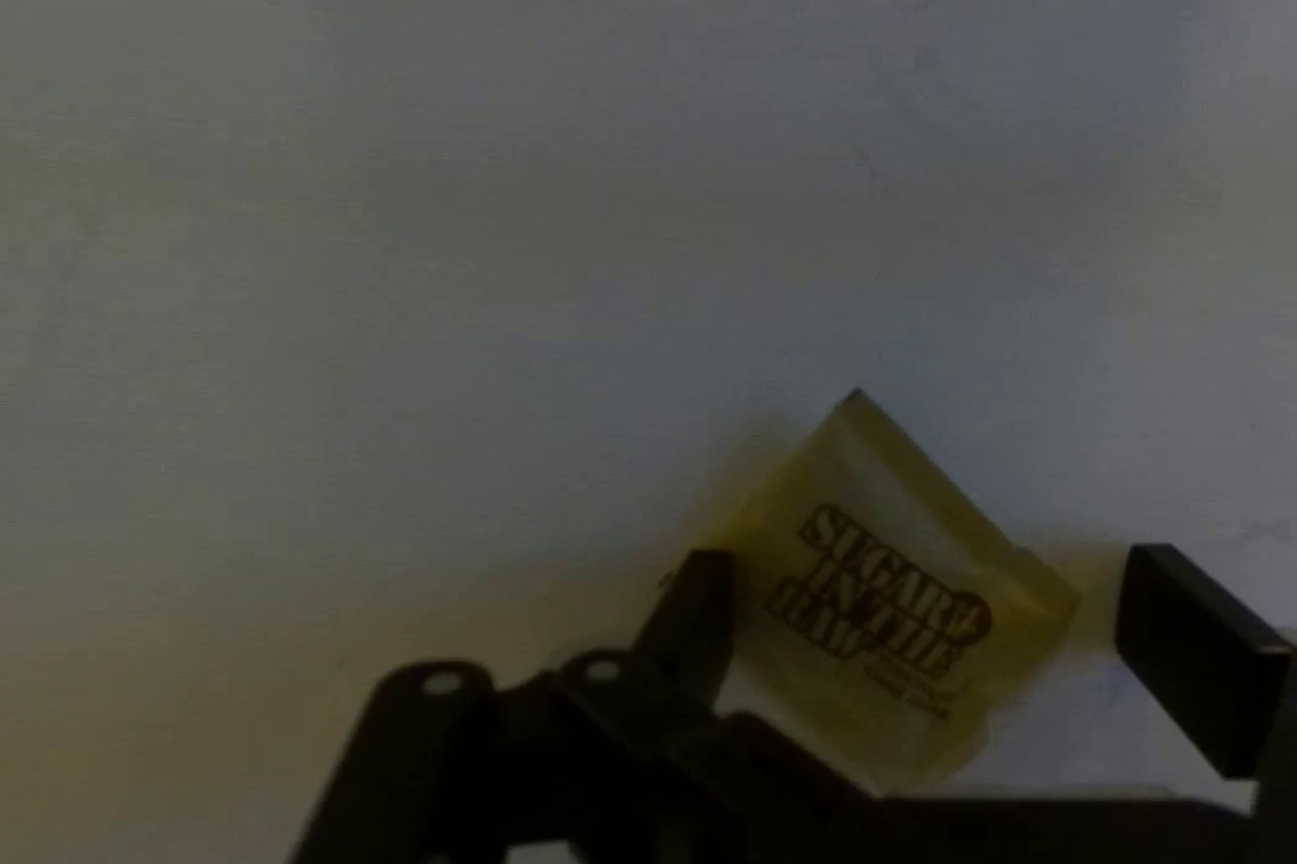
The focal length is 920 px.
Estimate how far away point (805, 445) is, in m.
0.144
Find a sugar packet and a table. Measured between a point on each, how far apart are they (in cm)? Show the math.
Sugar packet: pixel (900, 602), depth ≈ 14.2 cm
Table: pixel (448, 313), depth ≈ 15.1 cm
Gap in the image plane ≈ 8.6 cm
Depth gap = 15.1 - 14.2 = 0.9 cm
Distance = √(gap in the image plane² + depth gap²) = √(8.6² + 0.9²) = 8.6 cm
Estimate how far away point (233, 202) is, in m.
0.147
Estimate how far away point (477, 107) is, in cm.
14.5
